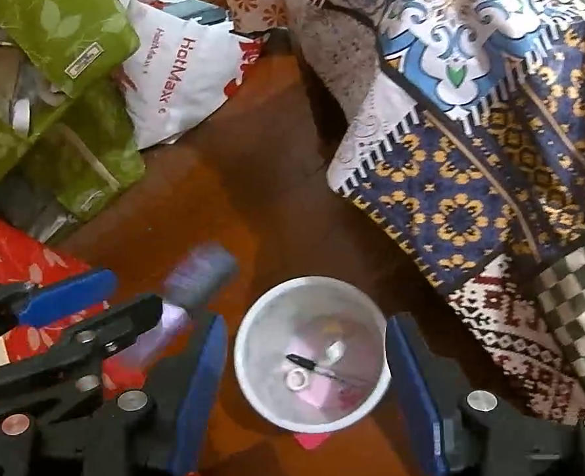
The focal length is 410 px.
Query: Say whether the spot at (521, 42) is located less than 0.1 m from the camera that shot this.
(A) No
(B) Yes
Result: (A)
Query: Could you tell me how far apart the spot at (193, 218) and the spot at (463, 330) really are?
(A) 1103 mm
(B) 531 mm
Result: (B)
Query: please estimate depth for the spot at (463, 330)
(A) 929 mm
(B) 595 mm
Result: (B)
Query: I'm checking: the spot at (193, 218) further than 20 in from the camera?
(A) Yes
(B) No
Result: (A)
